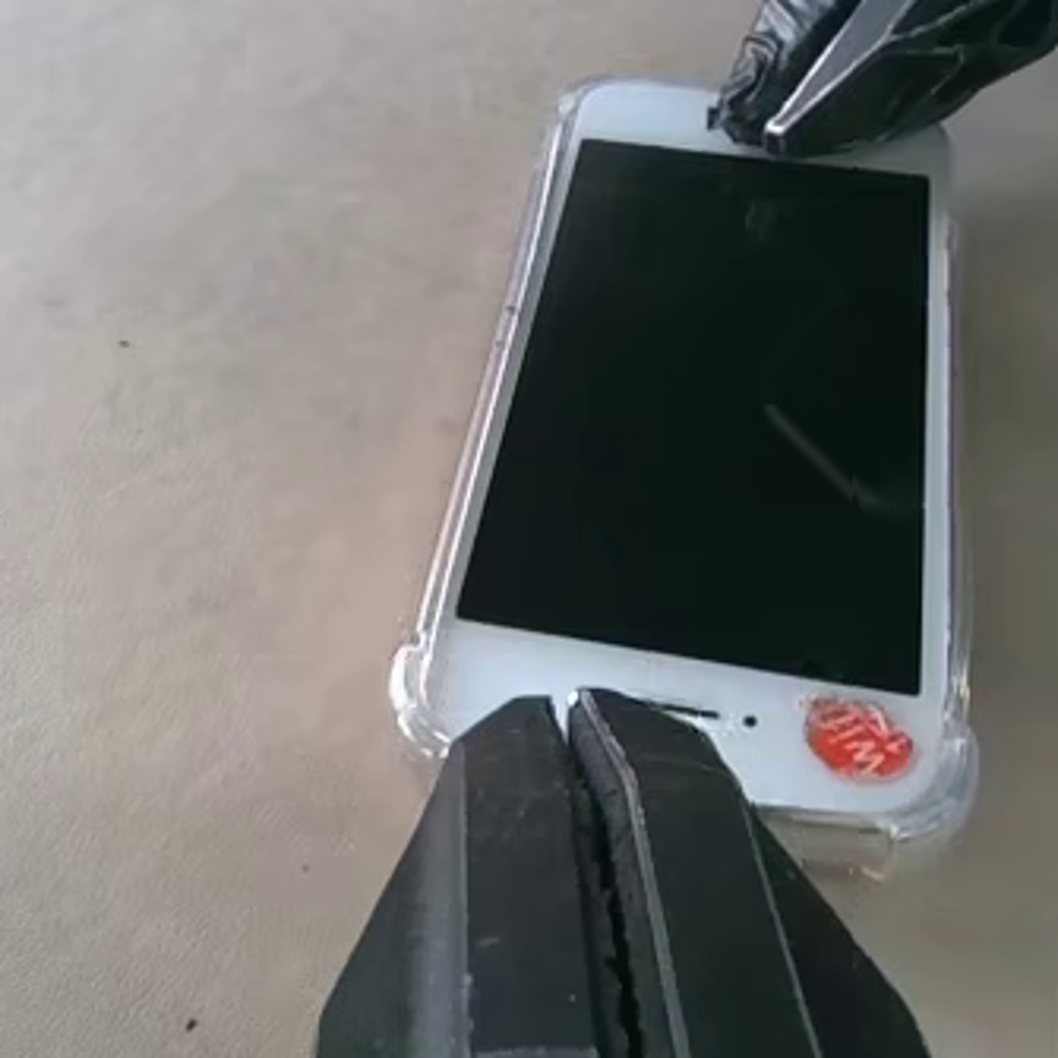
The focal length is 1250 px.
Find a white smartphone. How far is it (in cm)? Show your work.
Location: (696, 525)
Edges: (481, 405), (949, 484)
Size in pixels = √((949 − 481)² + (484 − 405)²) = 475 px
True size ≈ 6.0 cm
Depth = focal length × true size / size in pixels = 1250 × 6.0 / 475 = 15.8 cm
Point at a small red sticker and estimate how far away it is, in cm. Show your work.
Location: (851, 737)
Edges: (808, 733), (914, 748)
Size in pixels = √((914 − 808)² + (748 − 733)²) = 107 px
True size ≈ 1.2 cm
Depth = focal length × true size / size in pixels = 1250 × 1.2 / 107 = 14.0 cm
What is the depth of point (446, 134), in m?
0.215
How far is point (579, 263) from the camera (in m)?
0.176
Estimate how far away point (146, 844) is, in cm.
13.8
